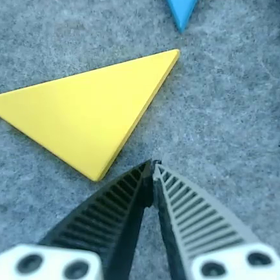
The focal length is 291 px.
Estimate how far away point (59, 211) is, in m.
0.132
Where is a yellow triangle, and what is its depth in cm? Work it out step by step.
Location: (86, 115)
Edge pixels: (78, 73), (104, 174)
Apparent span = √((104 - 78)² + (174 - 73)²) = 104 px
Actual span ≈ 4.5 cm
Distance from the camera = focal length × actual span / apparent span = 291 × 4.5 / 104 = 12.6 cm
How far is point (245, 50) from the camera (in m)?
0.127
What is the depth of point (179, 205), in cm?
9.3
